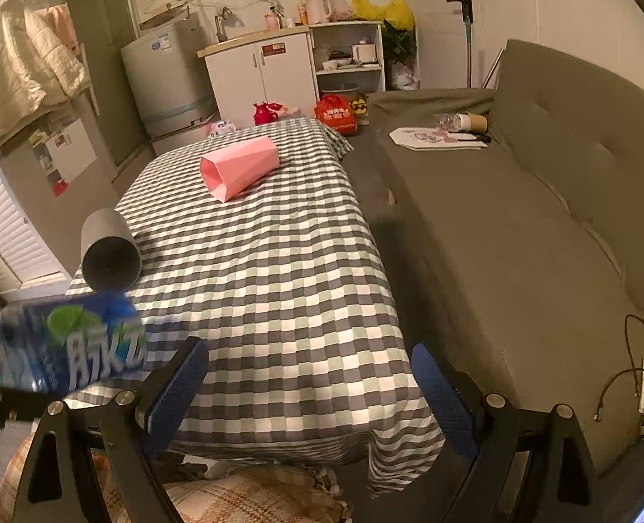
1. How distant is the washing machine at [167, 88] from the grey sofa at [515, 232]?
About 202.7 centimetres.
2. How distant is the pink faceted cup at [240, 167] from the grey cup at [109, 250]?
About 19.3 centimetres.
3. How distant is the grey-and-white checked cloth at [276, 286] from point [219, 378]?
About 8.9 centimetres.
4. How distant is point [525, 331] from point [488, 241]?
About 21.9 centimetres.
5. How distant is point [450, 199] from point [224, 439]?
About 67.4 centimetres.
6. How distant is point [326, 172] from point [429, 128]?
About 82.4 centimetres.
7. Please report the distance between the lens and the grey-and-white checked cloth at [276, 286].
23.0 centimetres or so.
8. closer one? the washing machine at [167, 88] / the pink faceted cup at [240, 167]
Should be the pink faceted cup.
